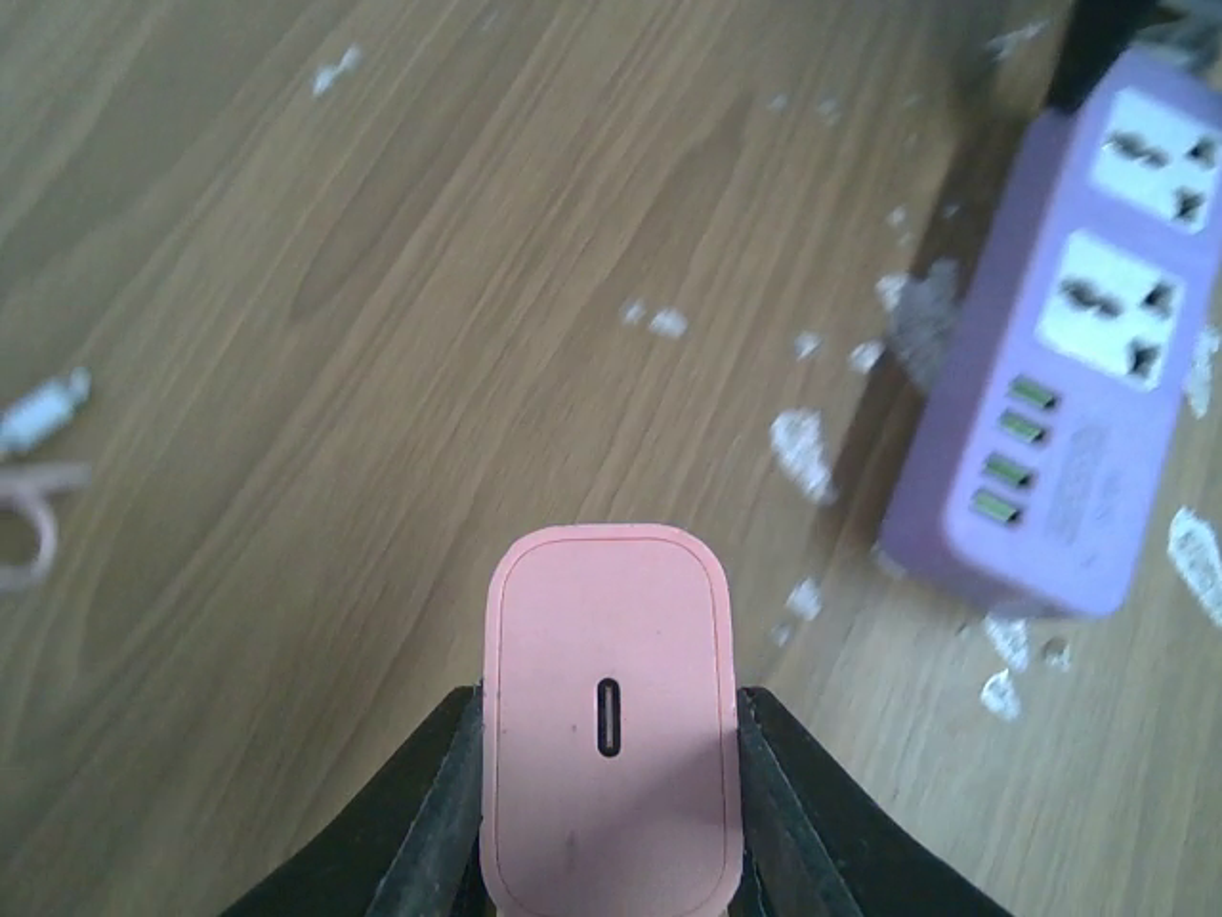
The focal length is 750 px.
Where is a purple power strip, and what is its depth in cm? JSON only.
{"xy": [1033, 469], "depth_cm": 17.9}
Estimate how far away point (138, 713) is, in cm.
17.5
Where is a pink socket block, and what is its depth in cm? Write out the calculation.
Location: (613, 816)
Edge pixels: (485, 721), (736, 721)
Size in pixels = 736 - 485 = 251 px
Actual size ≈ 2.7 cm
Distance from the camera = focal length × actual size / size in pixels = 750 × 2.7 / 251 = 8.1 cm
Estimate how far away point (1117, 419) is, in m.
0.184
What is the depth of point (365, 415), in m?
0.197
